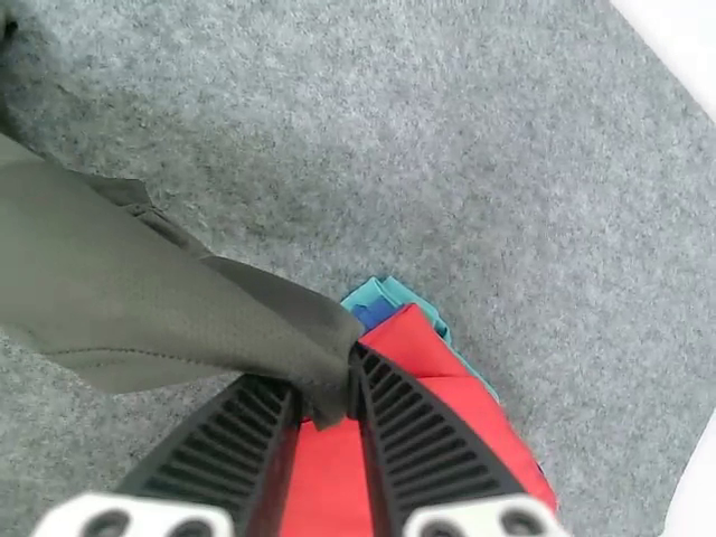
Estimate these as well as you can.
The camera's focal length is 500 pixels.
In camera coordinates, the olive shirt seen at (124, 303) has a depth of 11 centimetres.
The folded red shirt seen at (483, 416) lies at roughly 26 centimetres from the camera.
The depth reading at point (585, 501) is 40 centimetres.
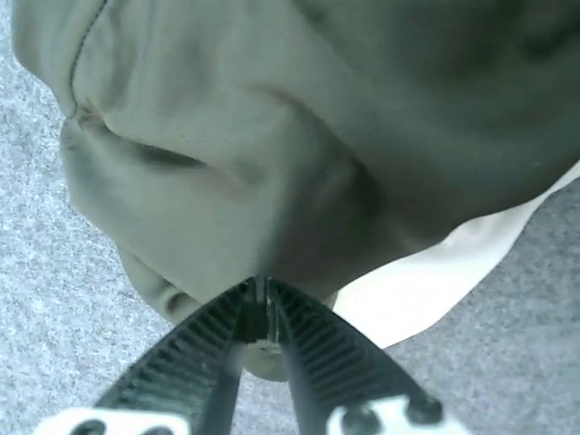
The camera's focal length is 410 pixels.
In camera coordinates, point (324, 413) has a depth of 8 centimetres.
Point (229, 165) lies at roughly 12 centimetres from the camera.
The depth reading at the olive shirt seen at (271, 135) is 11 centimetres.
